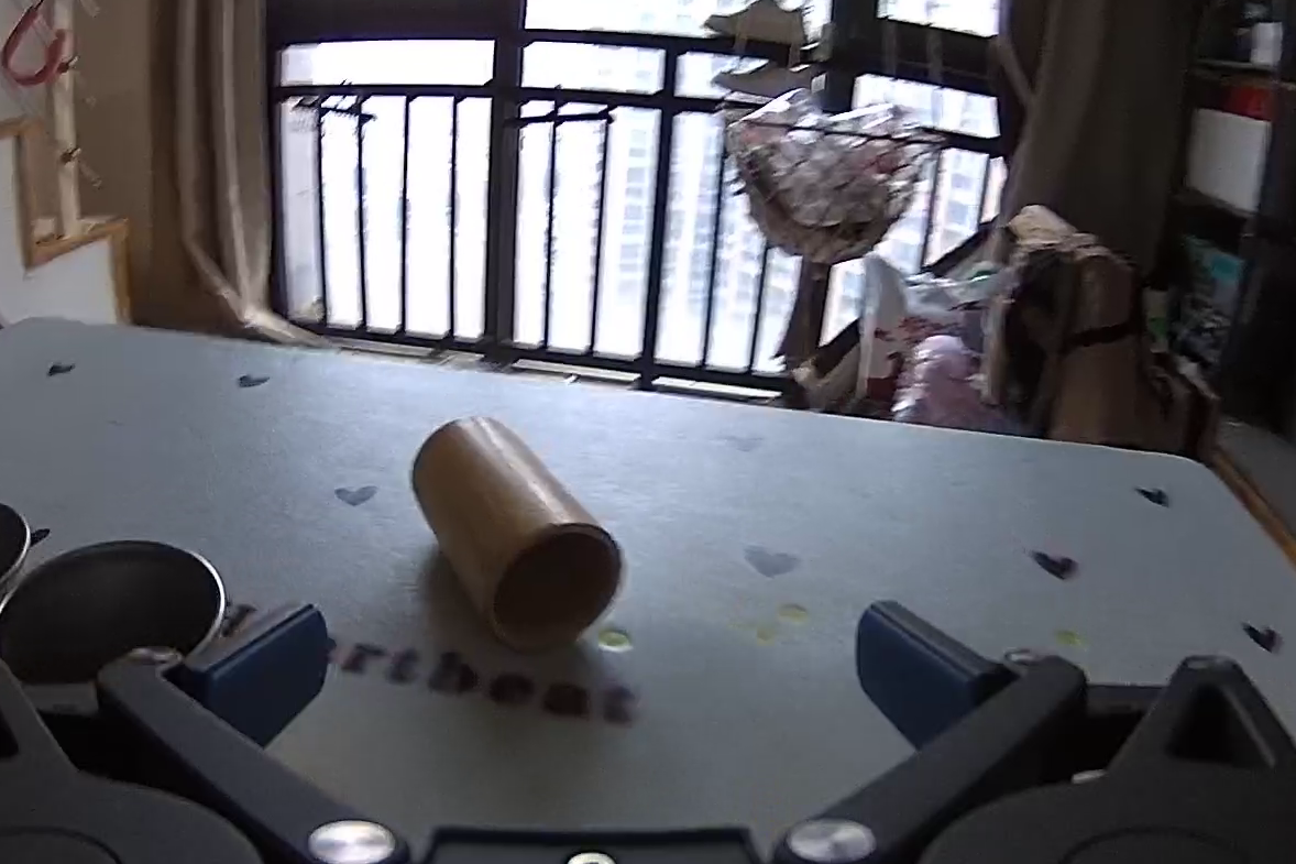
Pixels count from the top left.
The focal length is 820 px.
If the robot pushed the steel cups near <21, 612> sideways toward the tan wooden cup near <516, 529>, would it push to the left or right, as seen by the camera? -> right
Starting at the camera, which would the arm touch after the longer straight move, the tan wooden cup near <516, 529> or the steel cups near <21, 612>? -> the tan wooden cup
Sweeping across the image from its left edge, which of the tan wooden cup near <516, 529> or the steel cups near <21, 612> would the gripper draw level with first? -> the steel cups
